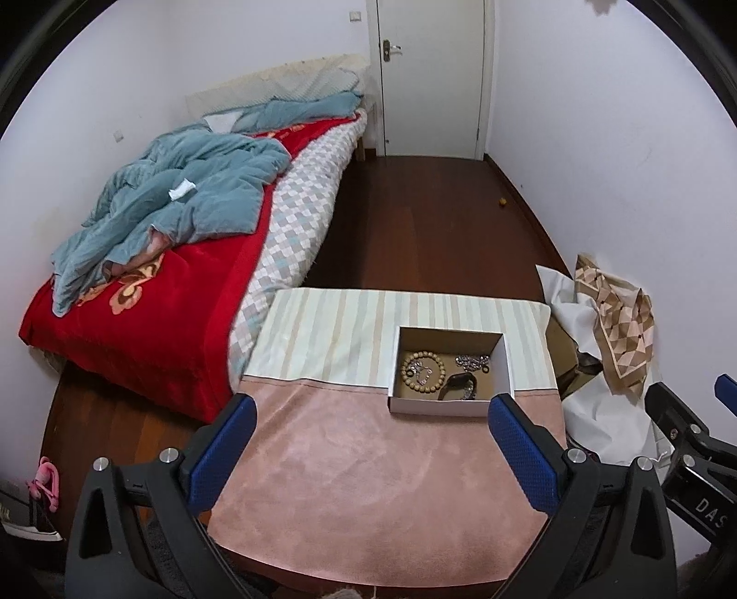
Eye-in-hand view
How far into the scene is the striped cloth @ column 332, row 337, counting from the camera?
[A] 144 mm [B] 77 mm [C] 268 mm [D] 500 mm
D
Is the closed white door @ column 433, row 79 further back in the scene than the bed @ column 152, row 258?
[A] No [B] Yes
B
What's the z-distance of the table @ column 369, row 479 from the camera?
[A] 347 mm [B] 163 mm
A
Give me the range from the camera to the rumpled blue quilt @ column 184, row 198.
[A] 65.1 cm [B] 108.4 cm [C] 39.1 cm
A
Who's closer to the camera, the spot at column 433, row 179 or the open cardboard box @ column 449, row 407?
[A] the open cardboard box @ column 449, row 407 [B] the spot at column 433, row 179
A
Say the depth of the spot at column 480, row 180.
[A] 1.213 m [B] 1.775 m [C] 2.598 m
B
